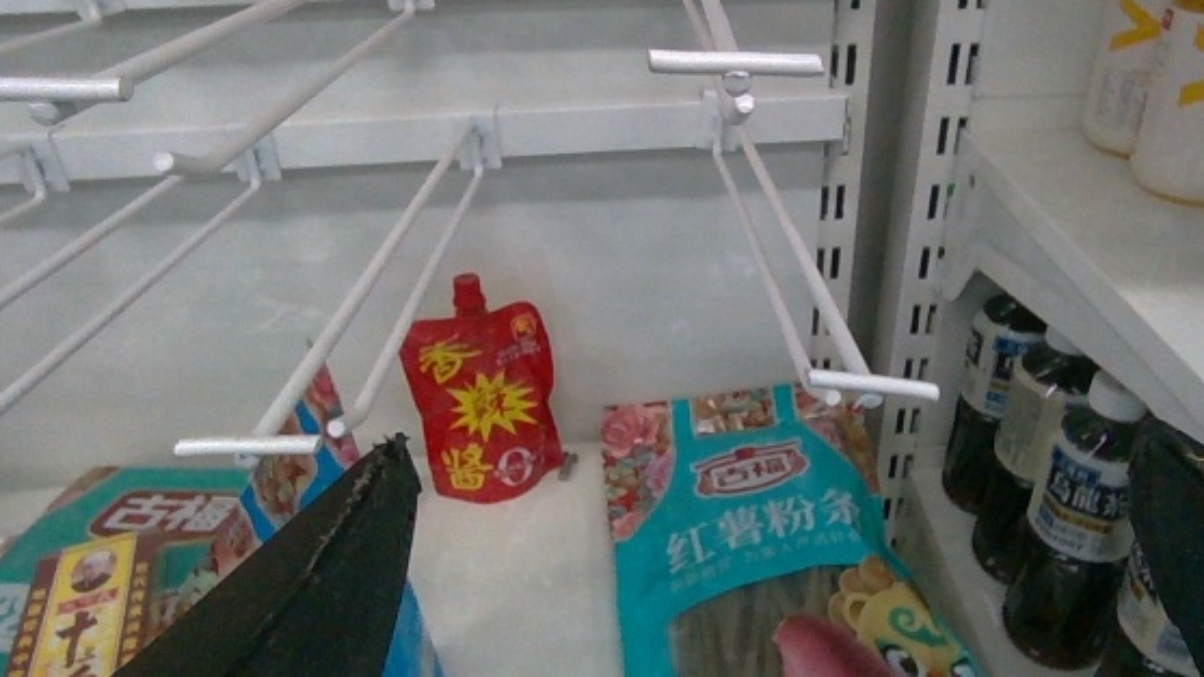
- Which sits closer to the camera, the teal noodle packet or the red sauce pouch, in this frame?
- the teal noodle packet
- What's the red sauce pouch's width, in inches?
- approximately 3.6 inches
